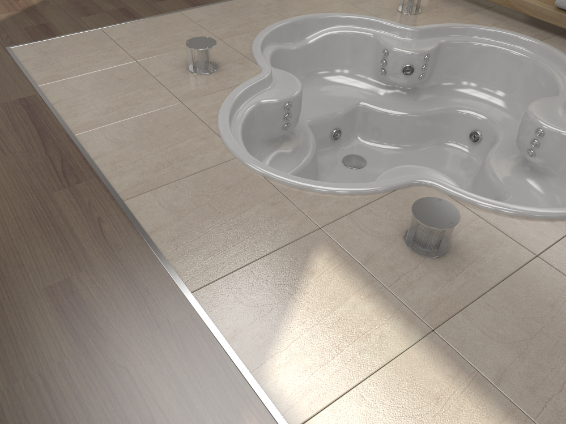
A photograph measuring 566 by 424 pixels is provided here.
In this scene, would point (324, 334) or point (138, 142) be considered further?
point (138, 142)

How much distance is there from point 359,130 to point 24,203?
2084mm

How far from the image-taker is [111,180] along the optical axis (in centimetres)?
185

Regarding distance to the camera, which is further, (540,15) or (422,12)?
(422,12)

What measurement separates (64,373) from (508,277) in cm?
131

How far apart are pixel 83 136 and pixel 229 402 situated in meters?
1.33

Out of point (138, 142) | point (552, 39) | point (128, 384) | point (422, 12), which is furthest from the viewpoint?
point (422, 12)

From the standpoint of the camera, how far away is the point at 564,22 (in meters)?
2.88

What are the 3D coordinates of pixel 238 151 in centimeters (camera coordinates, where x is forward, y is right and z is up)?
(198, -17, 24)

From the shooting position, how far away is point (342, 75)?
3.26 metres

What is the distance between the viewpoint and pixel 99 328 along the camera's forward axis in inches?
54.2

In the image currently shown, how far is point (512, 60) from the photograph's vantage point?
9.71 feet

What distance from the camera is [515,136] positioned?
2.88m

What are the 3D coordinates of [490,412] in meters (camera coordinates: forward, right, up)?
(1.23, 0.51, -0.49)

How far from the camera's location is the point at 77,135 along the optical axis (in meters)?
2.07

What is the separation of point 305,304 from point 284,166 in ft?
4.12

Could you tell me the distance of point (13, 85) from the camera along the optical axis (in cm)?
236

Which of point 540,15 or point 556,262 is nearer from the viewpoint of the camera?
point 556,262

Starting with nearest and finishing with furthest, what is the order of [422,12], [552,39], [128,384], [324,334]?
[128,384] < [324,334] < [552,39] < [422,12]

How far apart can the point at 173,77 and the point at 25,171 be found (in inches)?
34.8

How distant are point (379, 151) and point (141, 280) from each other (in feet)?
6.65

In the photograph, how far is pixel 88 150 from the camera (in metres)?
1.99

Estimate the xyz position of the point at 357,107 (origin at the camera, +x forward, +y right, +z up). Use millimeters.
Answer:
(3128, 462, 652)
